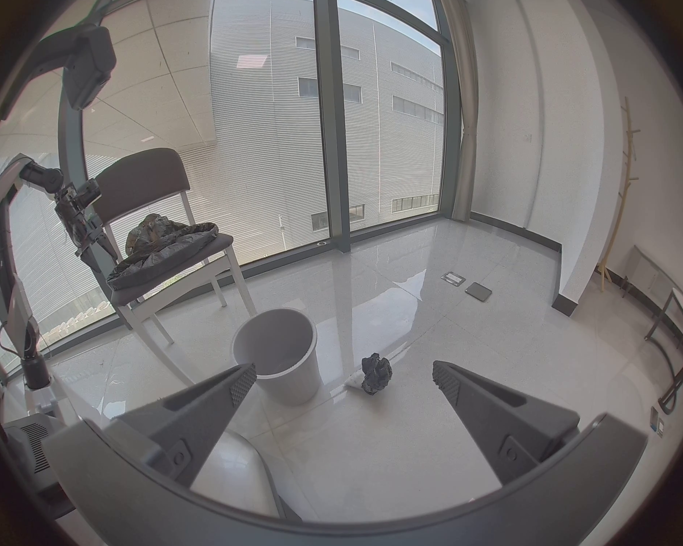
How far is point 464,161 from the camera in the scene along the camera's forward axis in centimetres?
159.3

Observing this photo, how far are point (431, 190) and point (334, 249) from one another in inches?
54.28

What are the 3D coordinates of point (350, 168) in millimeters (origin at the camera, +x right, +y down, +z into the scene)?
(68, -761, 1260)

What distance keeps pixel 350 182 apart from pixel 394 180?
1.564ft

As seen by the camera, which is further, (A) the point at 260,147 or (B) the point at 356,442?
(A) the point at 260,147

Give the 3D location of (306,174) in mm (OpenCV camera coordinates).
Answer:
(-229, -642, 1132)

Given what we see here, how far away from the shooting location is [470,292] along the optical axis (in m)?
0.889

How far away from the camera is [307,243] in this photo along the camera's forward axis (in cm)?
134.8

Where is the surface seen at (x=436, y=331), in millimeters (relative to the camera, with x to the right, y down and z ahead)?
(394, 241, 709)

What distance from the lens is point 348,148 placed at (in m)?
1.176

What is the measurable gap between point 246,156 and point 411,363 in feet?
4.234

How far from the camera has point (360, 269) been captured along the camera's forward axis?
3.746ft

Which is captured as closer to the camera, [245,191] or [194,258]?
[194,258]

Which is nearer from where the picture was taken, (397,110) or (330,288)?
(330,288)

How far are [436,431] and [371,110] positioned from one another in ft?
5.942

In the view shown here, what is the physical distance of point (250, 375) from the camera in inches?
3.41

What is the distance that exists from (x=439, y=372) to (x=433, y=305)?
2.805 feet

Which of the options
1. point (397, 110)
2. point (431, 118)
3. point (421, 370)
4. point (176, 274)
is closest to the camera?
point (176, 274)

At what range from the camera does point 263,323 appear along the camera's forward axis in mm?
526

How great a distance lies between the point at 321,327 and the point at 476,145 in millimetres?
2274

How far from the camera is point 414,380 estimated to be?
54.9 centimetres

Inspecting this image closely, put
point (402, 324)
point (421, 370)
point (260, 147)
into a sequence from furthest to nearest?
point (260, 147) → point (402, 324) → point (421, 370)

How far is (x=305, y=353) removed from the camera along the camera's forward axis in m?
0.604
